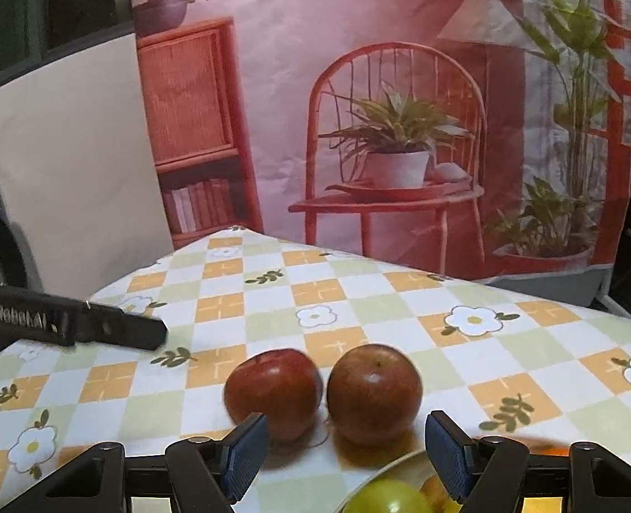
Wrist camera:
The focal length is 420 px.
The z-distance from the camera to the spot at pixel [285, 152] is 873mm.
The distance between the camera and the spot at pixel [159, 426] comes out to 289mm.
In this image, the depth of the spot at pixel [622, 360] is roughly 287mm.
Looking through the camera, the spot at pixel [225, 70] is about 790mm away.
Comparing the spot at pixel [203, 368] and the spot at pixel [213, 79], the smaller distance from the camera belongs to the spot at pixel [203, 368].
